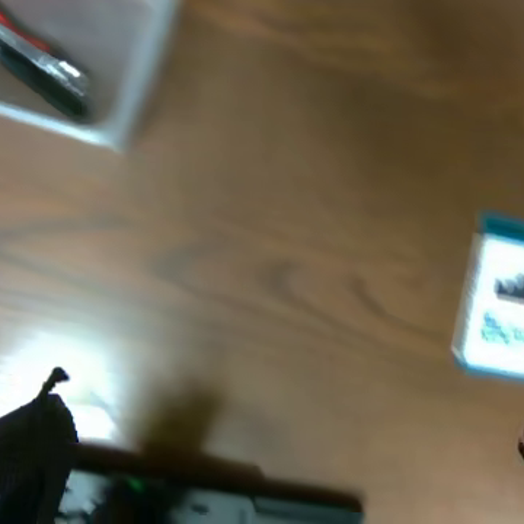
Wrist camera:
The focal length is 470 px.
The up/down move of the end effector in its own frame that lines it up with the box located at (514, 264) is 116 millimeters down.
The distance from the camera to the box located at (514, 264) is 442 millimeters.
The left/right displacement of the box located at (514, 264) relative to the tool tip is 203 millimeters right.
